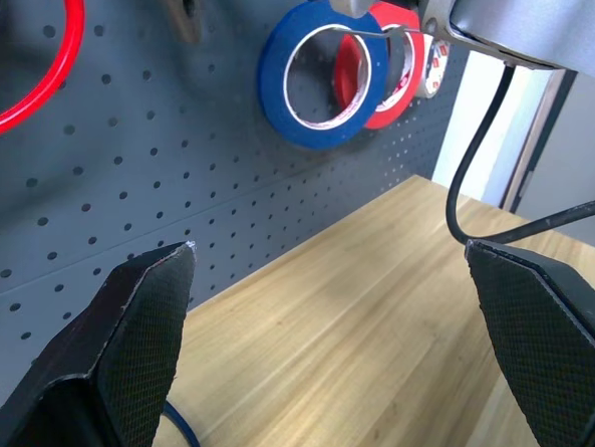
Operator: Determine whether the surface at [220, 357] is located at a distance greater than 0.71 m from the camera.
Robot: no
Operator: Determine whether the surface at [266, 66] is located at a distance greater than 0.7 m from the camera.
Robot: no
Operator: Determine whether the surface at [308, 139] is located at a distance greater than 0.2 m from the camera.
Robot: yes
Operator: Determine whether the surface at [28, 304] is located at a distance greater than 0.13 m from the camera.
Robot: yes
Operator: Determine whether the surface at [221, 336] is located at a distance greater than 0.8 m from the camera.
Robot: no
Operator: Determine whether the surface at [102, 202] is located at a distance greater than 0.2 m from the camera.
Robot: yes
